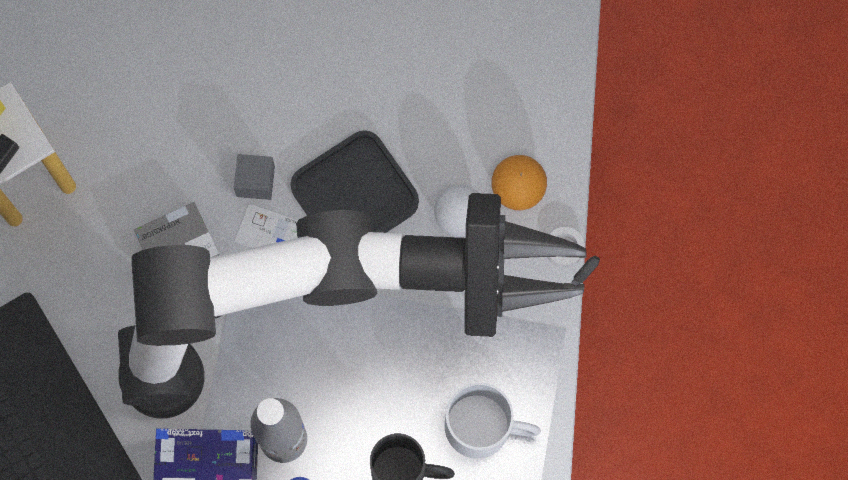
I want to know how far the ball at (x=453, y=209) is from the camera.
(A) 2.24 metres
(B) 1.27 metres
A

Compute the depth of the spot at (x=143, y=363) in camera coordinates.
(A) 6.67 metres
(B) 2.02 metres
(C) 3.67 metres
B

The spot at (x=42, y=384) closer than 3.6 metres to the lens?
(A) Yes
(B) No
A

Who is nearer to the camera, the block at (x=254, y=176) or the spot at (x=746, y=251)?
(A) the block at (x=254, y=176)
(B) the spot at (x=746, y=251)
A

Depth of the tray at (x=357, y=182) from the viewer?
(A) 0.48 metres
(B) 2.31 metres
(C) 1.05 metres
B

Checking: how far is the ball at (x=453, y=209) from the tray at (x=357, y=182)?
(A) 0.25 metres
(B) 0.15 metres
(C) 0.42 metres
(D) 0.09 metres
B

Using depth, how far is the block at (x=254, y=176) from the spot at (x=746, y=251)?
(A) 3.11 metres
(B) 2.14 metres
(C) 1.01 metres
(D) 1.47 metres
C

